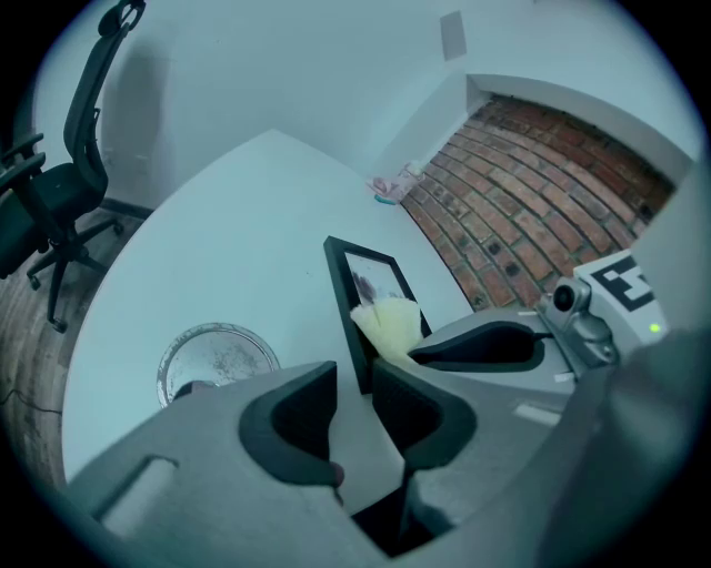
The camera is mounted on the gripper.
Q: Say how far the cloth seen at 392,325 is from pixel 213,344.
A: 11.4 cm
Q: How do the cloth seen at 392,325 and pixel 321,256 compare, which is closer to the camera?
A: The cloth seen at 392,325
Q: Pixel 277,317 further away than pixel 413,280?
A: Nope
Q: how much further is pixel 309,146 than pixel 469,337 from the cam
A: 38.9 cm
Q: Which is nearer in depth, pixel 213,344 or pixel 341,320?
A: Pixel 213,344
